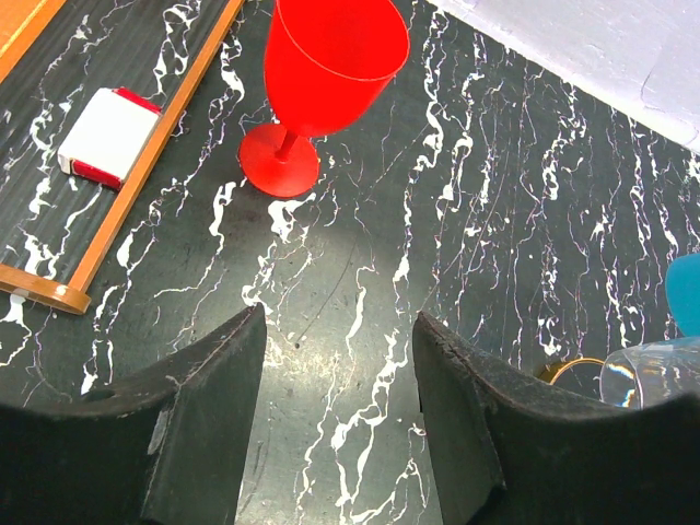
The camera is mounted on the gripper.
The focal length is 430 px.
Estimate depth: point (652, 34).
=> Point (652, 34) lies at roughly 53.6 cm from the camera.
How far off is point (351, 492) from whoever took this picture?
=> Along the camera's viewing axis, point (351, 492) is 34.4 cm out.
Which one is more in the foreground, point (155, 406) or point (173, 159)?
=> Depth-wise, of point (155, 406) and point (173, 159), the nearer is point (155, 406).
I need to know which of point (419, 131) and point (644, 252) is farther from the camera.
=> Of point (419, 131) and point (644, 252), the more distant from the viewpoint is point (644, 252).
please estimate depth for point (51, 283)
=> Seen from the camera, point (51, 283) lies at a depth of 26.6 cm.
